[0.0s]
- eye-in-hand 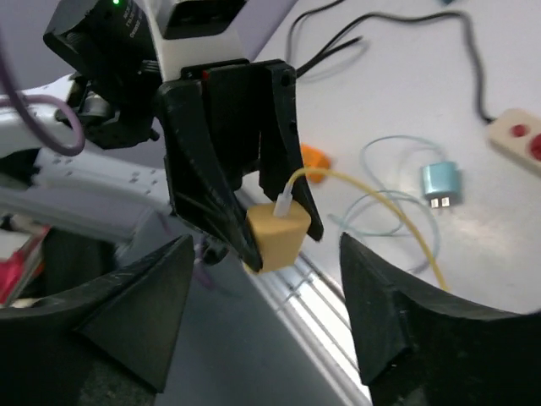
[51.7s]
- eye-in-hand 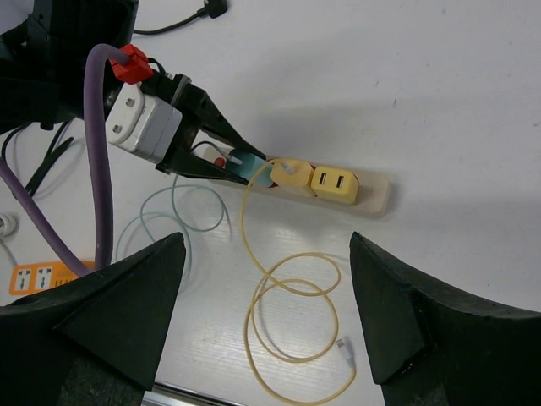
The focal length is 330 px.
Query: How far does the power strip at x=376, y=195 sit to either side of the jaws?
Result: Right 111 millimetres
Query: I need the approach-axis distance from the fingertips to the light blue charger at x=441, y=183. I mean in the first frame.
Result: 201 millimetres
